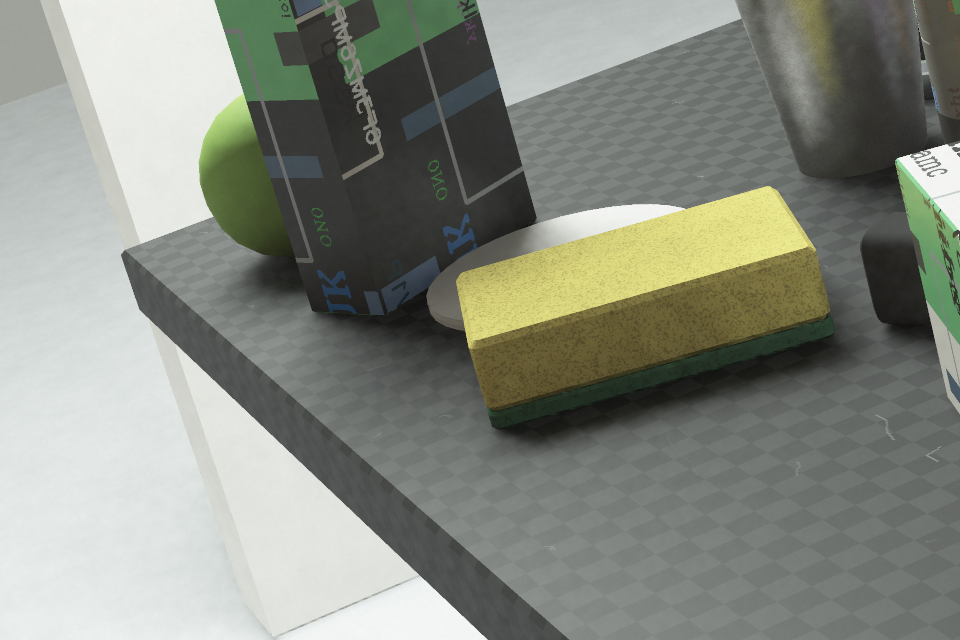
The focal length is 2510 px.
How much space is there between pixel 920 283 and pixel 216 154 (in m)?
0.327

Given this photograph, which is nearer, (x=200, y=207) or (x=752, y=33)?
(x=752, y=33)

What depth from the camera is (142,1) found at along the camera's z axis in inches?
90.69

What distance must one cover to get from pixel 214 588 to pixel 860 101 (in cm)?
184.2

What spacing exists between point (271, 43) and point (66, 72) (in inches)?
60.88

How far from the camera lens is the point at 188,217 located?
236.6cm

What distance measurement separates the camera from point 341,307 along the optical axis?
0.920m

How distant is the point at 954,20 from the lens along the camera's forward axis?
0.792 meters

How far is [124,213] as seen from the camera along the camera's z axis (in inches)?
93.64

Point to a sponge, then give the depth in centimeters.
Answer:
(642, 306), 76.7 centimeters

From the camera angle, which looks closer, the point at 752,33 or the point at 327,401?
the point at 327,401

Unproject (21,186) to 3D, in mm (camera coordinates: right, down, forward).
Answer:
(-823, -240, 4511)

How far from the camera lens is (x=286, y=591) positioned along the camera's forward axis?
2.491 meters

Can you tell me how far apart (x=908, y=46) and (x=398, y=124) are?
0.607 ft

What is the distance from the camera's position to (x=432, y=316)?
89.3 centimetres

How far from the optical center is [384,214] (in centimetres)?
90.3

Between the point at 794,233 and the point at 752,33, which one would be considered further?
the point at 752,33

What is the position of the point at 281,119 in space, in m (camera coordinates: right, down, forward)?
(-0.071, -0.071, 0.896)
